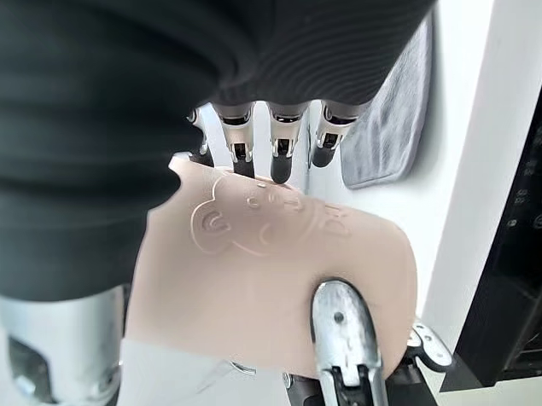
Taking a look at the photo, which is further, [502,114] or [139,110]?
[502,114]

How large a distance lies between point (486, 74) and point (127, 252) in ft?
0.68

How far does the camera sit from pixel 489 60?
161 mm

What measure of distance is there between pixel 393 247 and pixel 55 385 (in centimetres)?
12.4

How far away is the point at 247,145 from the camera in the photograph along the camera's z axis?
0.419ft

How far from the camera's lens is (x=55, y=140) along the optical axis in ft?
0.14

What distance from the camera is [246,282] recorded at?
0.11 metres

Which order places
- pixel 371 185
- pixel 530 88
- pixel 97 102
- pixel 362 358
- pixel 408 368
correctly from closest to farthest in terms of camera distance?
1. pixel 97 102
2. pixel 362 358
3. pixel 408 368
4. pixel 530 88
5. pixel 371 185

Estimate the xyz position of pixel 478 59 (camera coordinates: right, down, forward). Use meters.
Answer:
(0.118, -0.082, 0.162)

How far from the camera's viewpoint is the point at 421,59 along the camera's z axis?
207 millimetres

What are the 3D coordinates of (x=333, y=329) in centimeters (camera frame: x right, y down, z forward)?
(2.4, 4.9, 10.3)

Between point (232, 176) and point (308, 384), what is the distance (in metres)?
0.12

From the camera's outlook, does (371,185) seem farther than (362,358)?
Yes

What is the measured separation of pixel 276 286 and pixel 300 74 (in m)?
0.08

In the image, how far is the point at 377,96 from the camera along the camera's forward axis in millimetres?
270

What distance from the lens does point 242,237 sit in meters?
0.11

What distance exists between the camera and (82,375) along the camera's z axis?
0.06 meters

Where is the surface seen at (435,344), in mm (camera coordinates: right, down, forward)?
(81, 70, 133)

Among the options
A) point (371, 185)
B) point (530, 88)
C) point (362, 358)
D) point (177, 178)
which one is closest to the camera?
point (177, 178)

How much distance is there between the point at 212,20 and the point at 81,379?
8.2 cm

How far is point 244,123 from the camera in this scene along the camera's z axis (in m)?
0.11

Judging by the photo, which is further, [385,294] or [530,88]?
[530,88]

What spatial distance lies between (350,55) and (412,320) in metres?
0.11
